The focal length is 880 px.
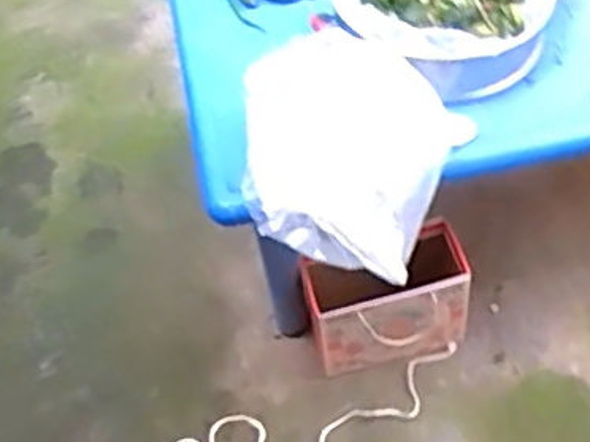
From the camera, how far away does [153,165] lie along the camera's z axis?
174.4cm

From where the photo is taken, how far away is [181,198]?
168.8 centimetres

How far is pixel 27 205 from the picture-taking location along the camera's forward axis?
172.9 centimetres

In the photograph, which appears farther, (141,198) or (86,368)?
(141,198)

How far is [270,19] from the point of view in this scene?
139.2cm

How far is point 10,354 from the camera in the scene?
1536 millimetres

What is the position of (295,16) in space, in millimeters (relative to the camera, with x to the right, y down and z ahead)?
(2, -325, 1385)

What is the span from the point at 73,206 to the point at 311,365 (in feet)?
1.866

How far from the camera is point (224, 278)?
1610 mm

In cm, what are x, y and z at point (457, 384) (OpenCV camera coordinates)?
(26.7, 26.5, 145.4)

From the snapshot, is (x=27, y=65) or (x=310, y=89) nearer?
(x=310, y=89)

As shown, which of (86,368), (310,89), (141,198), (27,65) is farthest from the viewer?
(27,65)

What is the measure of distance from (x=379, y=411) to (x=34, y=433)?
1.822ft

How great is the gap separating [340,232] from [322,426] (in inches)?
18.47

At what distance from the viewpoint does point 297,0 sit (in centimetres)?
138.1

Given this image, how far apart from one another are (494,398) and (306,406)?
303 millimetres

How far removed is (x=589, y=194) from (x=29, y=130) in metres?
1.116

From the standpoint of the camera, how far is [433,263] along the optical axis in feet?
4.577

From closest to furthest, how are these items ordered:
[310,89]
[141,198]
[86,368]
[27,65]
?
[310,89] → [86,368] → [141,198] → [27,65]

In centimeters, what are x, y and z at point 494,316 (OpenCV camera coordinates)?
(34.3, 16.2, 151.5)

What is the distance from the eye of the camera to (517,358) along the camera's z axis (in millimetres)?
1475

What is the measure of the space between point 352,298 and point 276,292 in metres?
0.131
